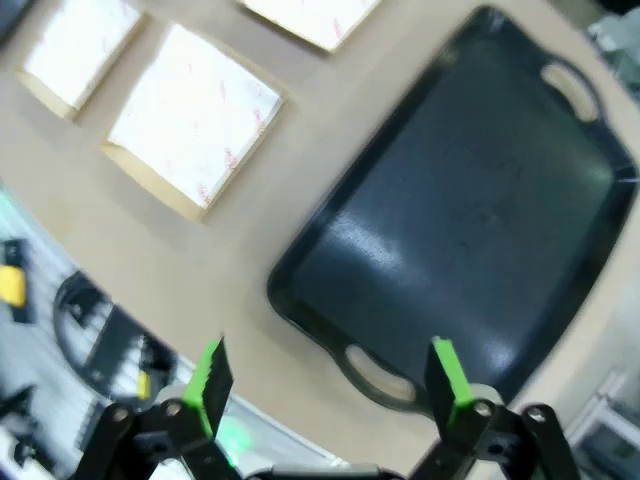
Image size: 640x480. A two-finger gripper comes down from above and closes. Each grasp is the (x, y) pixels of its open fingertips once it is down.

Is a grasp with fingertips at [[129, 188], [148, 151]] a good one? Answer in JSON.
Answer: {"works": true}

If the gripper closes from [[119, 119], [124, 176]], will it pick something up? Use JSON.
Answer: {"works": false, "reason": "slips"}

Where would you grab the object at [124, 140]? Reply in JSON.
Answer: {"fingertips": [[97, 152], [147, 142]]}

